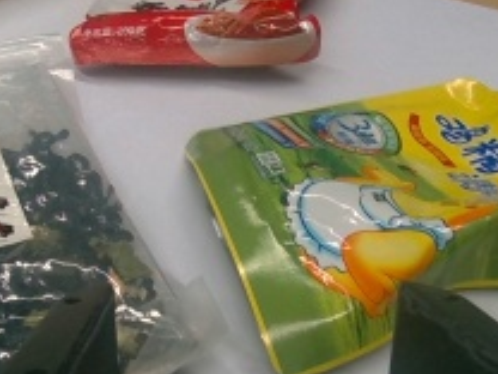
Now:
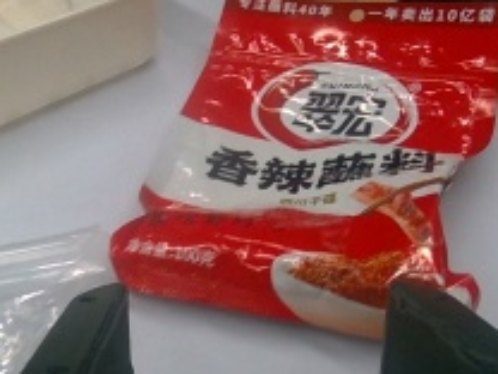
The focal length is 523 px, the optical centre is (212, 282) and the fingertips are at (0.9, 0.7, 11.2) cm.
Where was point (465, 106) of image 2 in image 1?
out of view
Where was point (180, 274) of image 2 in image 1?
[121, 46]
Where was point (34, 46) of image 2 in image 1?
out of view
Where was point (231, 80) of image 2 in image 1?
out of view
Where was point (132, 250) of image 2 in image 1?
[86, 34]
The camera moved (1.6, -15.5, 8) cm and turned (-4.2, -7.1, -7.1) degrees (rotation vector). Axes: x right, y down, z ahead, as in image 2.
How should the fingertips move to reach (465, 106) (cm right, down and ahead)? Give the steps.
In image 1: out of view, so can't triangulate
Estimated depth ≈ 25.2 cm
Right of the camera = (x - centre x) · depth / focal length = (465 - 212) · 25.2 / 523 = 12.2 cm
Down from the camera = (y - centre y) · depth / focal length = (106 - 282) · 25.2 / 523 = -8.5 cm
From the fingertips = (right, down, depth) - fingertips = (12.2, -8.5, 25.2) - (0.9, 0.7, 11.2) = (11.3, -9.2, 14.0) cm
If I closed now, would that point be between the fingertips? no
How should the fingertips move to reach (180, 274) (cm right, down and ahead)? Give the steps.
In image 1: (121, 46)
Lens distortion: small
Corrected for the turn = (121, 46) rotated by (4.2, 7.1, 7.1) degrees = (217, -5)
Disparity in y = -5 - 274 = -279 px
Pixels from centre = -5 - 282 = -287 px
Depth = (focal length · move down - pixels from centre · move ahead) / disparity = (523 · (-15.5) - (-287) · 8) / (-279) = (-8106.5 - (-2296)) / (-279) = -5810.5 / (-279) = 20.8 cm
Right of the camera = (x - centre x) · depth / focal length = (180 - 212) · 20.8 / 523 = -1.3 cm
Down from the camera = (y - centre y) · depth / focal length = (274 - 282) · 20.8 / 523 = -0.3 cm
From the fingertips = (right, down, depth) - fingertips = (-1.3, -0.3, 20.8) - (0.9, 0.7, 11.2) = (-2.2, -1.0, 9.6) cm
If I closed now, would that point be between the fingertips? no
